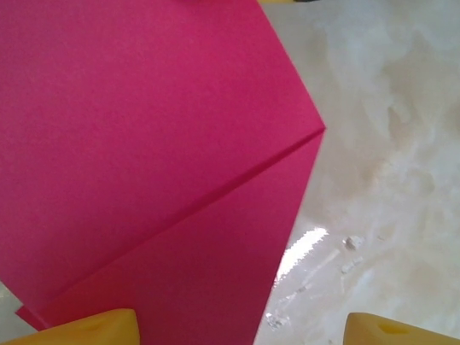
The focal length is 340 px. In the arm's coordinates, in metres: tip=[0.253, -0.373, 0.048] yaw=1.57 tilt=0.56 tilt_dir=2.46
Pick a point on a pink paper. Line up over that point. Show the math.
Pink paper: pixel (196, 283)
Going straight down, the gripper lands at: (224, 309)
Gap right in the picture ≈ -0.009 m
Gap up in the picture ≈ 0.009 m
Picture right, in the arm's axes = (cos(yaw), sin(yaw)) = (cos(1.57), sin(1.57)) = (0.001, 1.000)
Picture up, in the arm's axes = (-sin(yaw), cos(yaw)) = (-1.000, 0.001)
Move = gap right × picture right + gap up × picture up = -0.009 × (0.001, 1.000) + 0.009 × (-1.000, 0.001) = (-0.009, -0.009) m
Target = tip + move = (0.253, -0.373) + (-0.009, -0.009) = (0.244, -0.382) m
Length of the move = √((-0.009)² + (-0.009)²) = 0.013 m
Lined up already (within 0.02 m)? 0.013 < 0.02, so yes
